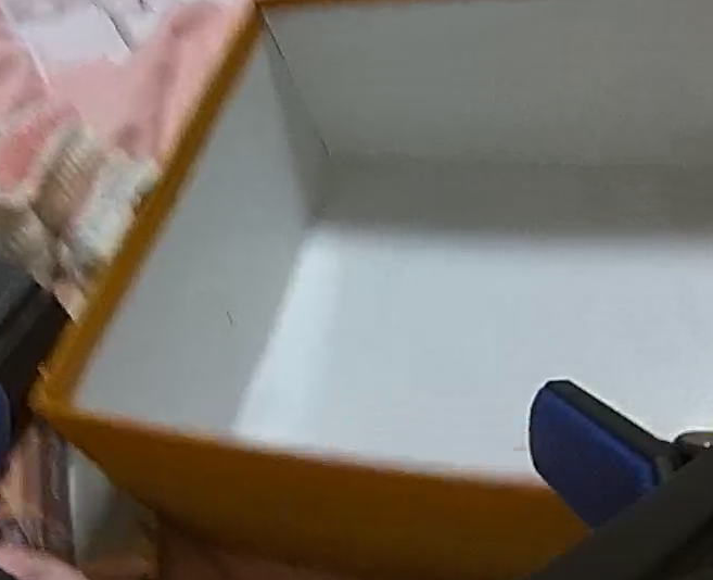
Give the range difference of the spot at pixel 634,171 relative to the open orange box at 354,488. Reply in plain English.
The spot at pixel 634,171 sits 15.6 cm further back.
Which of these is closer to the viewer: the spot at pixel 274,91 or the spot at pixel 21,506? Reply in plain English.
Closer: the spot at pixel 21,506
What's the camera depth reading for the spot at pixel 224,550? Reply in plain English.
Looks like 30.5 cm.
how far apart the open orange box at 354,488 and the spot at pixel 581,172
Reply in plain English.
About 22.8 cm apart.
What is the true 3D distance from the spot at pixel 274,91 to the spot at pixel 634,171? Reply in plain English.
It's about 18.1 cm.
what is distance of the spot at pixel 263,97 to the camera
Reply in plain English.
Looks like 37.3 cm.
Estimate the camera's range to the spot at pixel 581,172. Reply in plain English.
Roughly 38.9 cm from the viewpoint.
